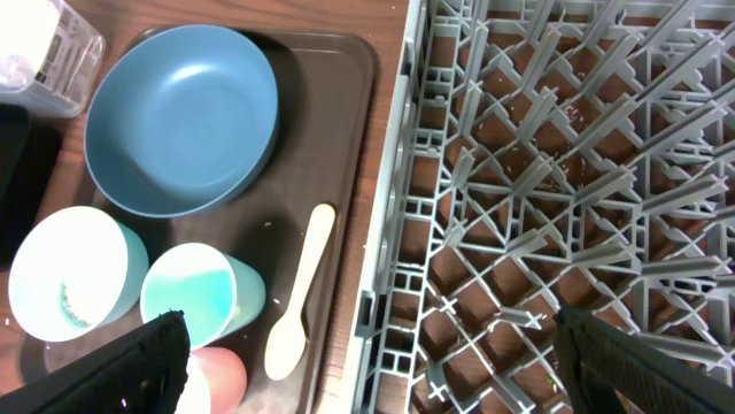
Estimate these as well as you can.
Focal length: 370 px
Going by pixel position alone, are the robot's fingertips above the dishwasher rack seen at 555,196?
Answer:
No.
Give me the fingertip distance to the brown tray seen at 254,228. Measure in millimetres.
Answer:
roughly 294 mm
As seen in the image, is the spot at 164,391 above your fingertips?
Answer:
No.
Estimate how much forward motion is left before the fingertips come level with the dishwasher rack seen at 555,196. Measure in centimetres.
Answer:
Looks like 22.6 cm.
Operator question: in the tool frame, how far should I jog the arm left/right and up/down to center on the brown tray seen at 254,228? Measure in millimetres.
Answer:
It's 110 mm left and 102 mm down in the gripper's frame.
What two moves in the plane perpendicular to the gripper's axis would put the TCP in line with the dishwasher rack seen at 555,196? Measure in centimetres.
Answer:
Move 16.4 cm right and 5.5 cm down.
